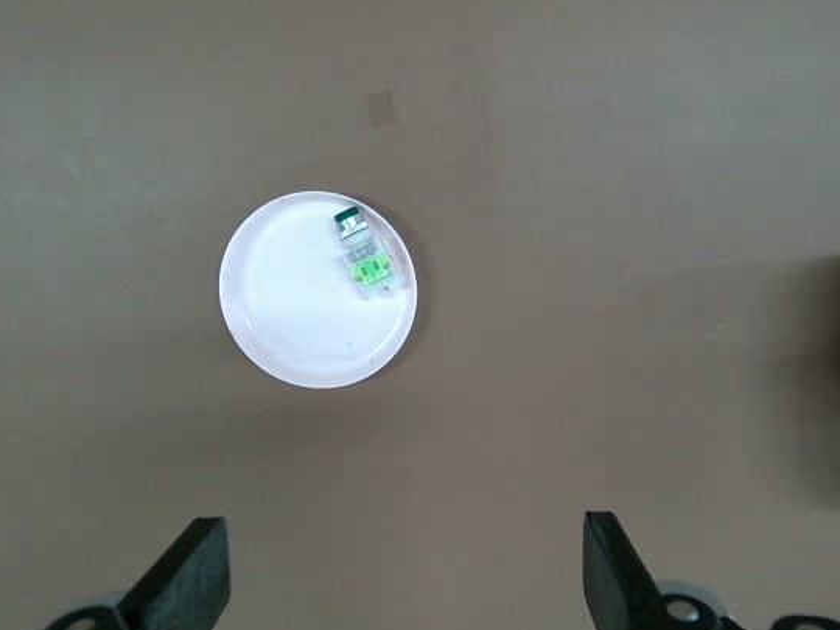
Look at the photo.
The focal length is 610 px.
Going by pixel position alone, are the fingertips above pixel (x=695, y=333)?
No.

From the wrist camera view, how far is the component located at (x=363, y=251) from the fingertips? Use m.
0.399 m.

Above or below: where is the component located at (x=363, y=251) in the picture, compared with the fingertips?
Above.

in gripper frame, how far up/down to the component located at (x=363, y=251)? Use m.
0.072 m up.

